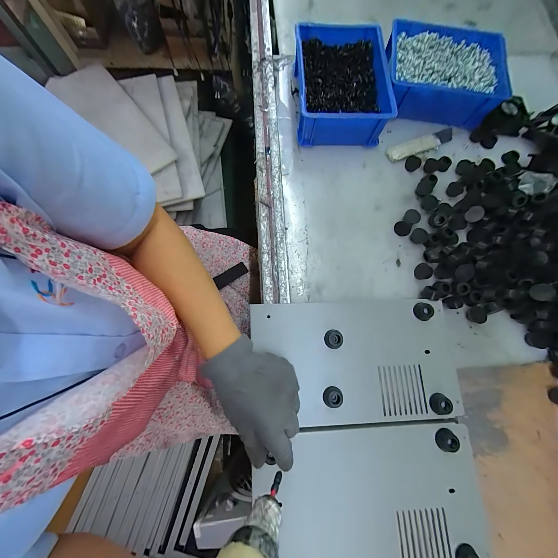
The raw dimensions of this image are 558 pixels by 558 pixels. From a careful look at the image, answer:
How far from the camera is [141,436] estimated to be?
1.163 ft

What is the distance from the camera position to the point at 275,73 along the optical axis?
45.4 cm

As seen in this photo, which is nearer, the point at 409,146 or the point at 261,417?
the point at 261,417

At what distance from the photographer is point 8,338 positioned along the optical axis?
0.14 m

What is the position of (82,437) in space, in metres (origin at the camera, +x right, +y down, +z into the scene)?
(-0.147, 0.119, 0.180)

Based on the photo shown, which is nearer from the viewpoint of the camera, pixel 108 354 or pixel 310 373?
pixel 108 354

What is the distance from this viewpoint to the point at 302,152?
410 mm

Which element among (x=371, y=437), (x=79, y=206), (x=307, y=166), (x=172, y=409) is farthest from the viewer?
(x=307, y=166)

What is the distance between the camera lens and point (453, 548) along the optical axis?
272mm

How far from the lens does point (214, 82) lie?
107.4 centimetres

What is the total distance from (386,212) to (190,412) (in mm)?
444

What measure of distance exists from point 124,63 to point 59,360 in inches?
52.09

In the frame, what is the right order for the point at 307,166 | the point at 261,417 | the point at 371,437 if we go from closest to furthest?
the point at 261,417 → the point at 371,437 → the point at 307,166

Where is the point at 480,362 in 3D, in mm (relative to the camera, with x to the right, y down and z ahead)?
(283, 117, 336)

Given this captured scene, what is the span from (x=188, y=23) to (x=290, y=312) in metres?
1.17

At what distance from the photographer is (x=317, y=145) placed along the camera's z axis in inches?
16.55

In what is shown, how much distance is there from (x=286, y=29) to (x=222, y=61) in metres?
0.65

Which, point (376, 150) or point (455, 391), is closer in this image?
point (455, 391)

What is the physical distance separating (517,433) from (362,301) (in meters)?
0.26

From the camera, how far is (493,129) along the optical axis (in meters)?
0.42

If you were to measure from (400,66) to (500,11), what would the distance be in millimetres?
428

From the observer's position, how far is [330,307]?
340mm

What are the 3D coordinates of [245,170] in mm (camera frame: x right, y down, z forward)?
(-175, -568, 1252)
